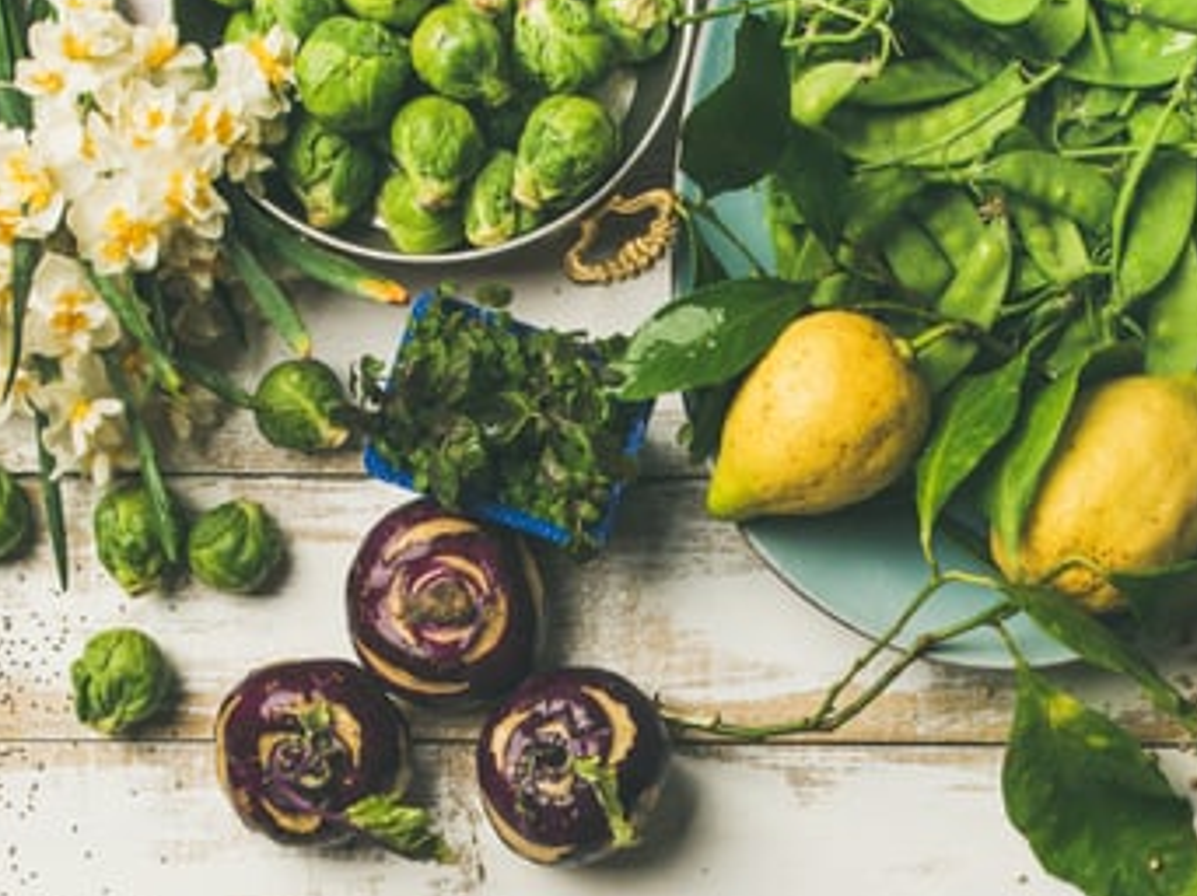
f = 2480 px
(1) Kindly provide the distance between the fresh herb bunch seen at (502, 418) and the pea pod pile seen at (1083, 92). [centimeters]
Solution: roughly 21.5 centimeters
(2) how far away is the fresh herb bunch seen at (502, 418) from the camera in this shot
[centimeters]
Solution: roughly 77.5 centimeters
